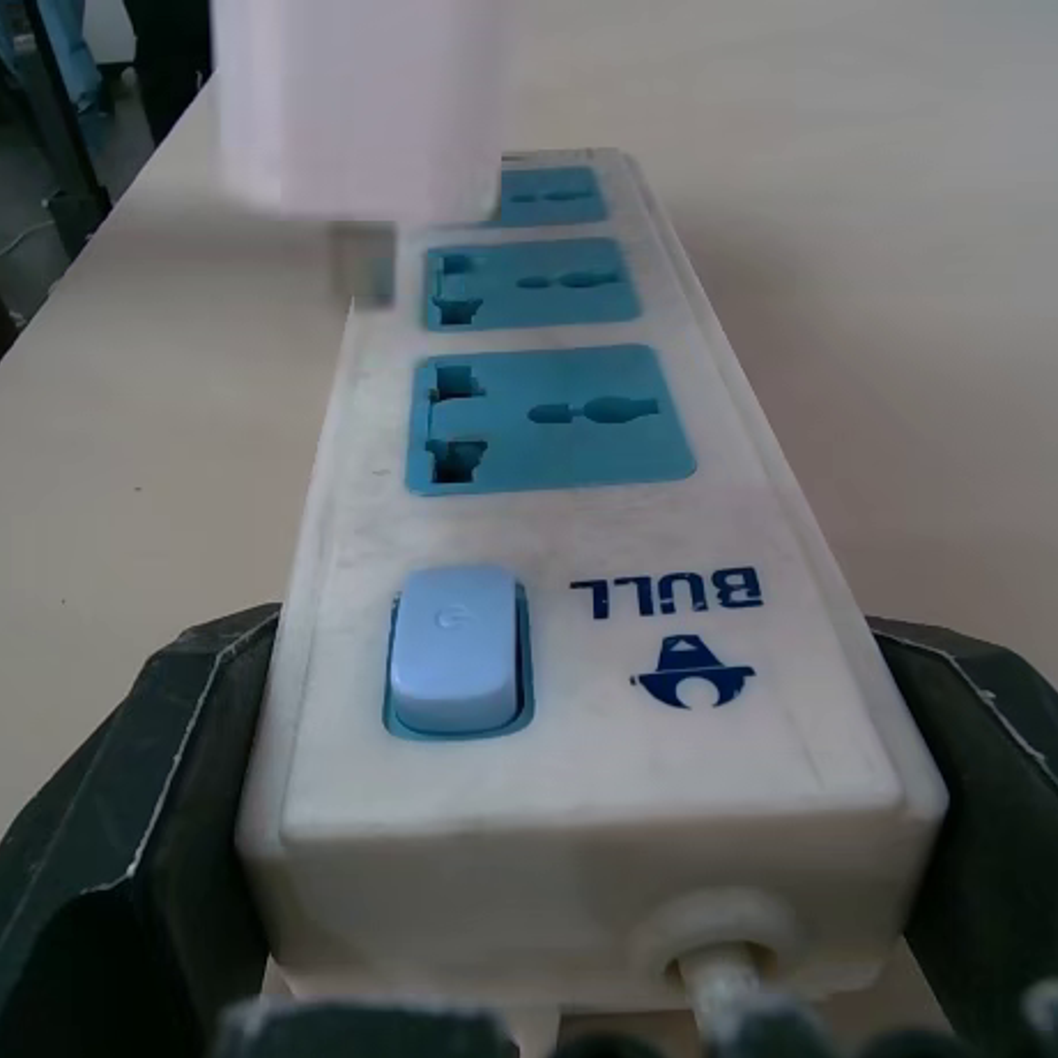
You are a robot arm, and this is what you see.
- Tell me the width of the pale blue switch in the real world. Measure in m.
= 0.010
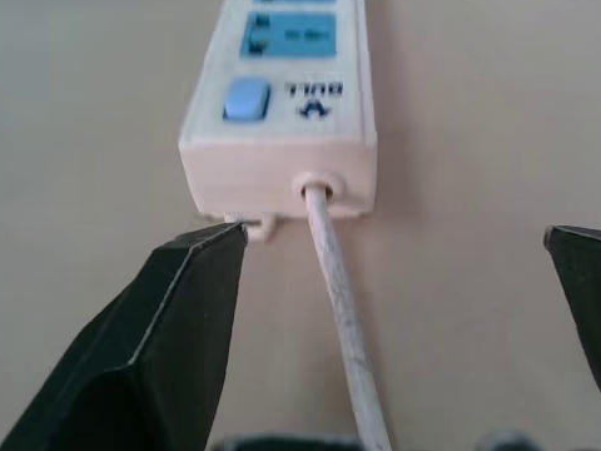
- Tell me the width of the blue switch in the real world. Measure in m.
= 0.013
